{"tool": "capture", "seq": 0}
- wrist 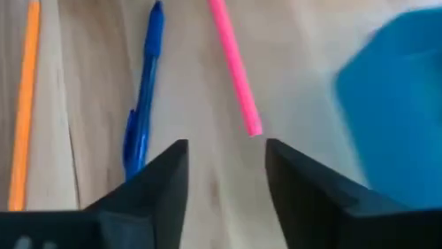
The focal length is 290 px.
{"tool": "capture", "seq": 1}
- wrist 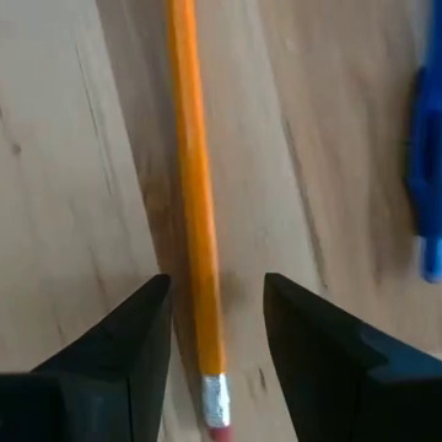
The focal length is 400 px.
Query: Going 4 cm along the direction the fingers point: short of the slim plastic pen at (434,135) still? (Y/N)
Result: N.
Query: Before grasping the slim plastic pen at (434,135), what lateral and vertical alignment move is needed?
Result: Right: 5.9 cm, then up: 4.0 cm.
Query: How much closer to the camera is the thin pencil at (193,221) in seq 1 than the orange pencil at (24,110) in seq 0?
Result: 7.1 cm.
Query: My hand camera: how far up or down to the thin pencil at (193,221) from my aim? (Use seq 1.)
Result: Up: 1.9 cm.
